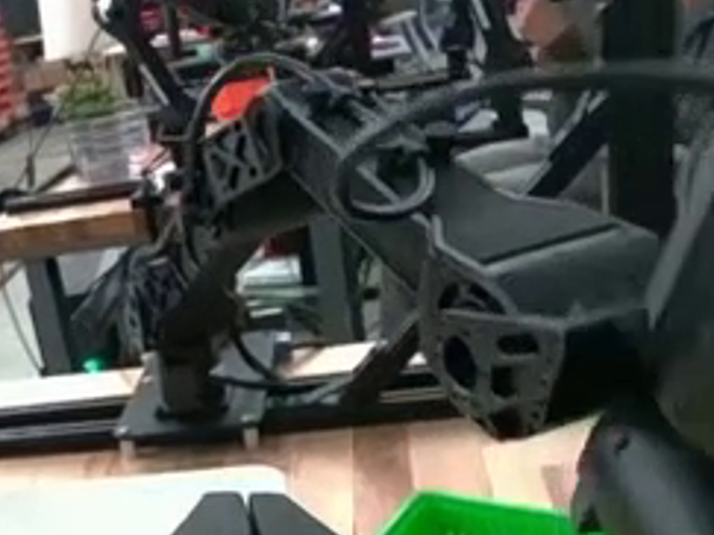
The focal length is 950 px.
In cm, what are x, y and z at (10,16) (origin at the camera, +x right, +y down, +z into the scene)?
(-188.6, -137.8, 509.2)

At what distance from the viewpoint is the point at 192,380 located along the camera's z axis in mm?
803

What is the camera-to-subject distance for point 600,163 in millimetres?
785

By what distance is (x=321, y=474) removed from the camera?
0.74m

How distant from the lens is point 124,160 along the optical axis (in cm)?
206.6

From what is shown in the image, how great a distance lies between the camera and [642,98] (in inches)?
29.01

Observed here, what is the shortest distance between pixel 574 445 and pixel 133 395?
1.255ft

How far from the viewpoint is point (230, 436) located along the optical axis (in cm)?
79.1

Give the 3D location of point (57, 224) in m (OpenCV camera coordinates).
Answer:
(-0.578, -0.086, 1.791)

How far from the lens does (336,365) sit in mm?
882

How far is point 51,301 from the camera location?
1.93 metres

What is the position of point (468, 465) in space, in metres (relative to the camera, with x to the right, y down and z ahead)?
(0.081, 0.149, 0.731)

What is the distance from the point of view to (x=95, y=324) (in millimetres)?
2027
